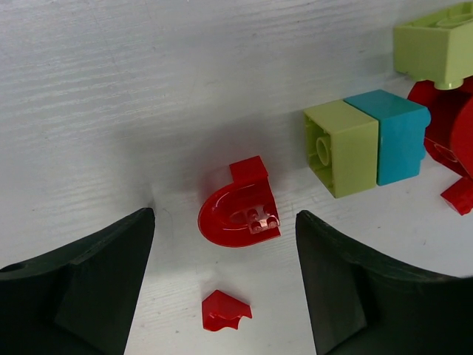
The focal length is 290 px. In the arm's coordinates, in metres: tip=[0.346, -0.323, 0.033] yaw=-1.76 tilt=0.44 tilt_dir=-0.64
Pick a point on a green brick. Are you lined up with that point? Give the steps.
Green brick: pixel (341, 132)
Spot straight below the gripper: (223, 215)
Offset right in the picture ≈ 0.042 m
Offset up in the picture ≈ 0.050 m
Picture right, in the arm's axes = (cos(yaw), sin(yaw)) = (cos(-1.76), sin(-1.76)) = (-0.188, -0.982)
Picture up, in the arm's axes = (-sin(yaw), cos(yaw)) = (0.982, -0.188)
Move = offset right × picture right + offset up × picture up = 0.042 × (-0.188, -0.982) + 0.050 × (0.982, -0.188) = (0.041, -0.051) m
New position = tip + move = (0.346, -0.323) + (0.041, -0.051) = (0.387, -0.374) m
Distance to move = √(0.041² + (-0.051)²) = 0.065 m
Lined up (within 0.02 m)? 0.065 ≥ 0.02, so no
